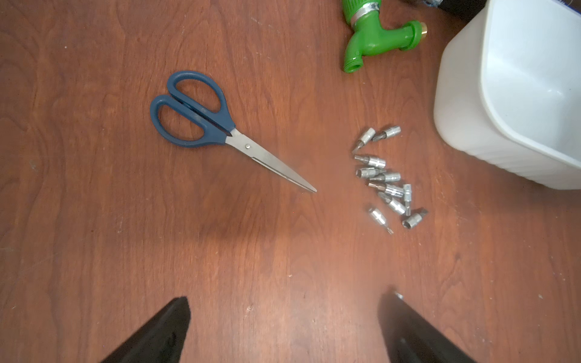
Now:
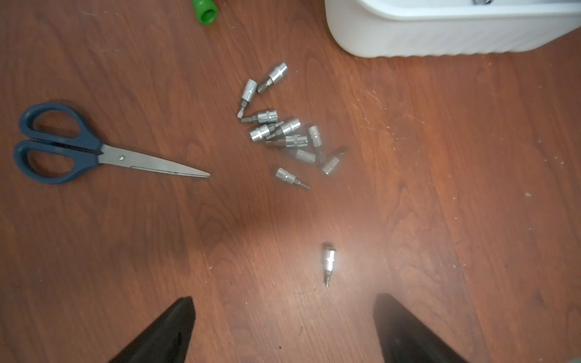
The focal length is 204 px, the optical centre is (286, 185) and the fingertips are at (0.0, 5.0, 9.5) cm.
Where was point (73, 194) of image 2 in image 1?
[186, 160]
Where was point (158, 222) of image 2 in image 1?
[256, 216]
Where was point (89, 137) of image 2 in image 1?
[226, 117]
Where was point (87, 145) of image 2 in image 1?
[222, 123]
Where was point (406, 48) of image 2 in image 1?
[485, 154]
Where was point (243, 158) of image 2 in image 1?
[345, 188]
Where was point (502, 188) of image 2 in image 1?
[524, 285]
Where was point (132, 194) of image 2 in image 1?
[242, 182]
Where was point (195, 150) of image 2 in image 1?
[308, 165]
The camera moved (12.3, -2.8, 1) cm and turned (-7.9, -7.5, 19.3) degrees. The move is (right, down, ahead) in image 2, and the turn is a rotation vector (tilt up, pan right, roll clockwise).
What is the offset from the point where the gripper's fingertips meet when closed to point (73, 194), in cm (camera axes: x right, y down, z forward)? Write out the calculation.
In image 1: (186, 160)
Lens distortion: small
Corrected for the turn = (186, 160) rotated by (7.9, 7.5, -19.3) degrees = (209, 163)
Parallax in x = 209 - 73 = 136 px
Pixels from centre = 209 - 286 = -77 px
Depth = (focal length * move right - pixels from centre * move ahead) / parallax = (204 * 12.3 - (-77) * 1) / 136 = (2509.2 - (-77)) / 136 = 2586.2 / 136 = 19.0 cm
Right of the camera: about -19.9 cm
Down from the camera: about 0.7 cm
From the fingertips = (right, down, depth) - fingertips = (-19.9, 0.7, 19.0) - (0.0, 5.0, 9.5) = (-19.9, -4.3, 9.5) cm
Between the fingers? no
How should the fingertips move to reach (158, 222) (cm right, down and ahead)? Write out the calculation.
In image 1: (256, 216)
Lens distortion: small
Corrected for the turn = (256, 216) rotated by (7.9, 7.5, -19.3) degrees = (290, 192)
Parallax in x = 290 - 158 = 132 px
Pixels from centre = 290 - 286 = 4 px
Depth = (focal length * move right - pixels from centre * move ahead) / parallax = (204 * 12.3 - 4 * 1) / 132 = (2509.2 - 4) / 132 = 2505.2 / 132 = 19.0 cm
Right of the camera: about -11.9 cm
Down from the camera: about 3.2 cm
From the fingertips = (right, down, depth) - fingertips = (-11.9, 3.2, 19.0) - (0.0, 5.0, 9.5) = (-11.9, -1.8, 9.5) cm
Between the fingers? no
